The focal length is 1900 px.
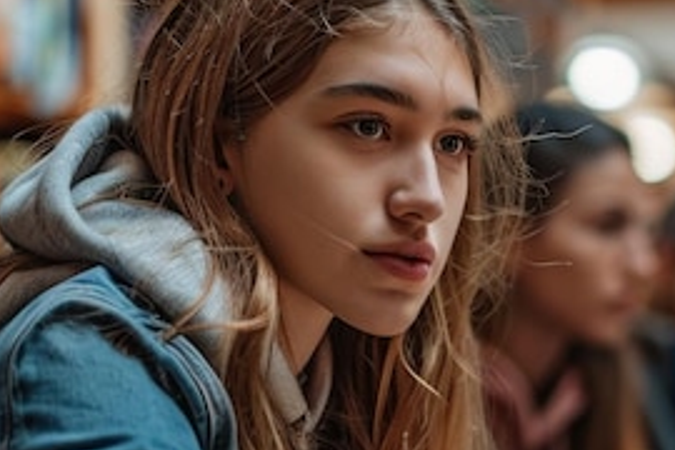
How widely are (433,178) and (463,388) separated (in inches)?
11.0

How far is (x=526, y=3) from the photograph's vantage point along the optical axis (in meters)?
6.25

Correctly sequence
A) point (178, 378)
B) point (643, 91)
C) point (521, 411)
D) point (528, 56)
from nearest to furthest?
point (178, 378), point (528, 56), point (521, 411), point (643, 91)

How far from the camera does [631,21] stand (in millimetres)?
9199

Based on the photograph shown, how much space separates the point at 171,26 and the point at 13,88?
1523mm

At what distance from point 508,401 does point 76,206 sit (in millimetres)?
1632

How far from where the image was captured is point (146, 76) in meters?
1.36

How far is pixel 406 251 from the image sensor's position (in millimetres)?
1254

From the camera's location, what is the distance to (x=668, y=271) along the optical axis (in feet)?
13.2

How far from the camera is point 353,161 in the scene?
124 centimetres

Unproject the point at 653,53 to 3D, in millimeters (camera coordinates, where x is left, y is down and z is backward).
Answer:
(-1504, -815, -9012)

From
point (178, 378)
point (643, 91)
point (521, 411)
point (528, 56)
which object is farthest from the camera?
point (643, 91)

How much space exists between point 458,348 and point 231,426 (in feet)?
1.37

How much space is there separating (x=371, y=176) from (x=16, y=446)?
315 mm

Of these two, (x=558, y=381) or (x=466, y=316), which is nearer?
(x=466, y=316)

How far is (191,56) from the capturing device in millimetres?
1312

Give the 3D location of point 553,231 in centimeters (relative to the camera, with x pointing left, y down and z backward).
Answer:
(-32, 1, -283)

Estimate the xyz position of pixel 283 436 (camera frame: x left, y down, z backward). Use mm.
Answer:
(35, 138, -1248)

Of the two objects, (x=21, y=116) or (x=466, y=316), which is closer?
(x=466, y=316)

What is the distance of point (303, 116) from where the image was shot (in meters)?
1.25

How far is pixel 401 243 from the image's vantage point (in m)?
1.25

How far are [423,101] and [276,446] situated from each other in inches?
9.6
